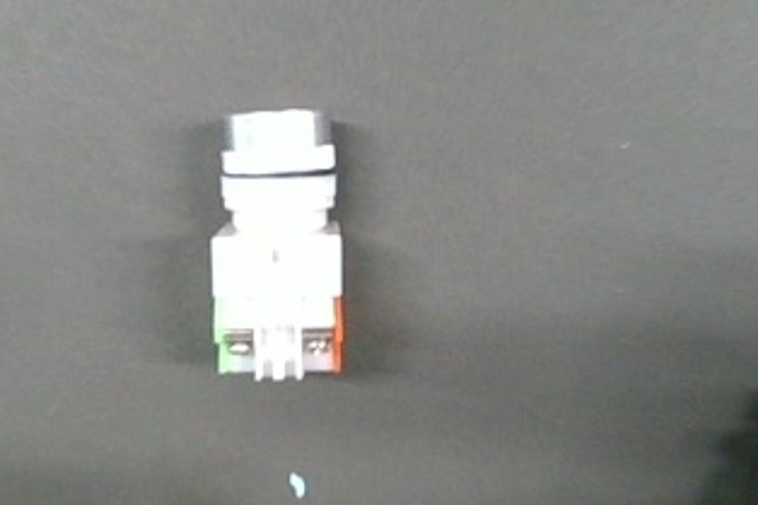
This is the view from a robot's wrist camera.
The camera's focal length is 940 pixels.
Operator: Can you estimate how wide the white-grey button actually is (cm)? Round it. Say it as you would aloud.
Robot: three centimetres
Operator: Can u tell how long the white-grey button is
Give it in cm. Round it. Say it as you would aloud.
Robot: six centimetres
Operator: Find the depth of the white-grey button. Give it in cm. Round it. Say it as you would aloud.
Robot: twenty-two centimetres
